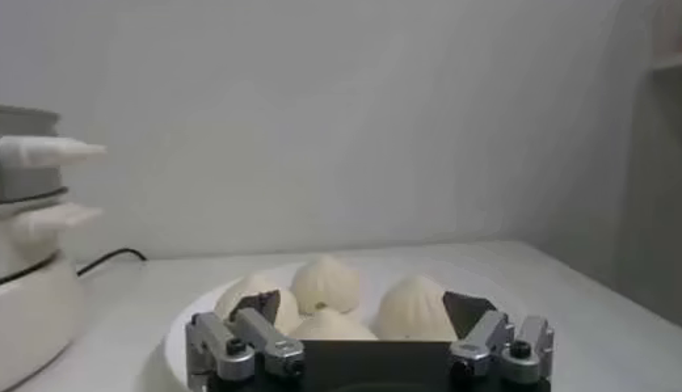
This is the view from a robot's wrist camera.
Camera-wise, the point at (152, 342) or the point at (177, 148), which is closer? Looks like the point at (152, 342).
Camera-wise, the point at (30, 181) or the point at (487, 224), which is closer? Looks like the point at (30, 181).
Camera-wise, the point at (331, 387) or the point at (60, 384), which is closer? Looks like the point at (331, 387).
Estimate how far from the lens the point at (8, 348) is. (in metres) That's 0.336 meters.
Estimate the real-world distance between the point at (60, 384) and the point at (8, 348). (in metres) I get 0.058 meters.
